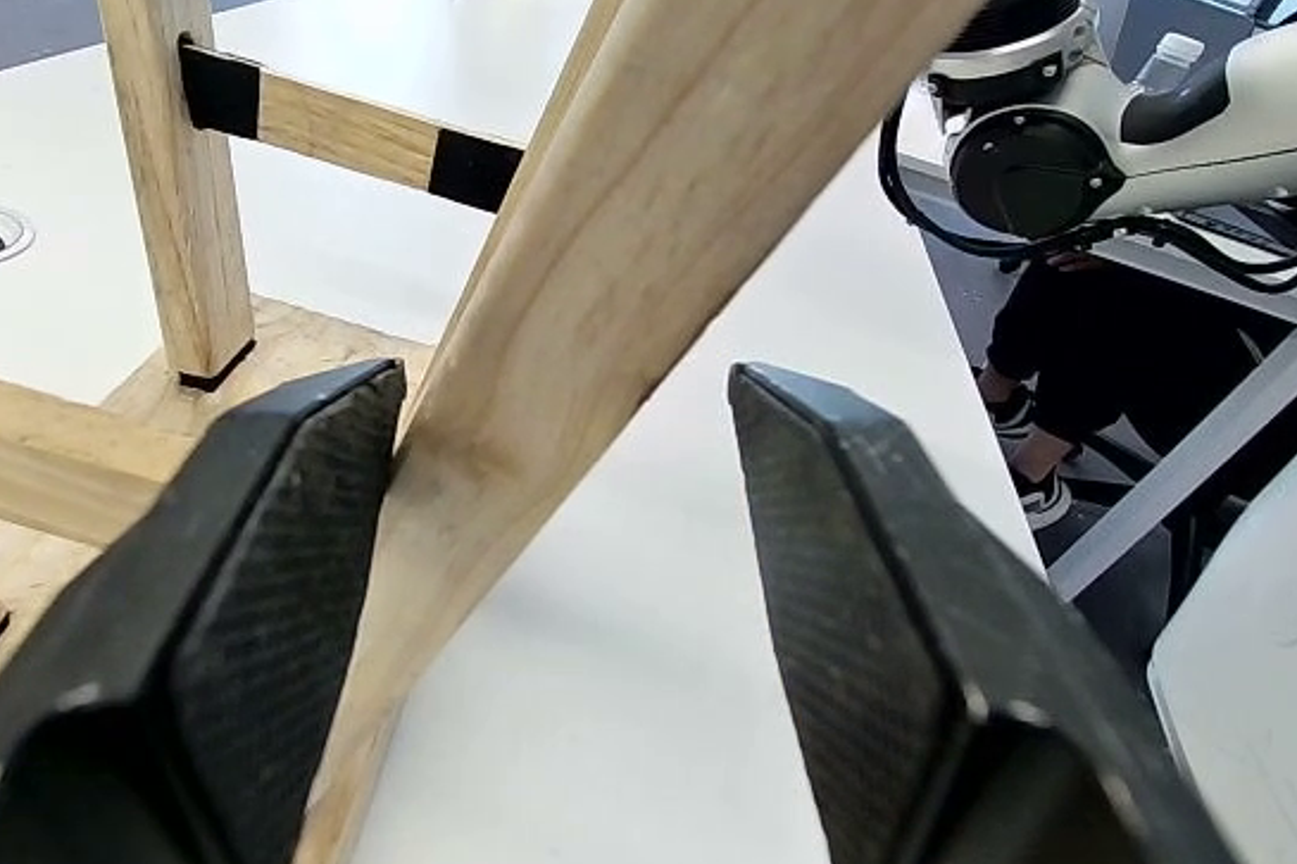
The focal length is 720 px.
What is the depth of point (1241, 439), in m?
0.96
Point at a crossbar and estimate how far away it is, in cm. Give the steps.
Location: (334, 134)
Endpoints: (330, 162), (351, 99)
Size in pixels = √((351 − 330)² + (162 − 99)²) = 66 px
Physical size ≈ 2.1 cm
Distance = focal length × physical size ÷ size in pixels = 720 × 2.1 ÷ 66 = 22.9 cm
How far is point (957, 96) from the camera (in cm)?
33.1
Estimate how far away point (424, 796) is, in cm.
21.5
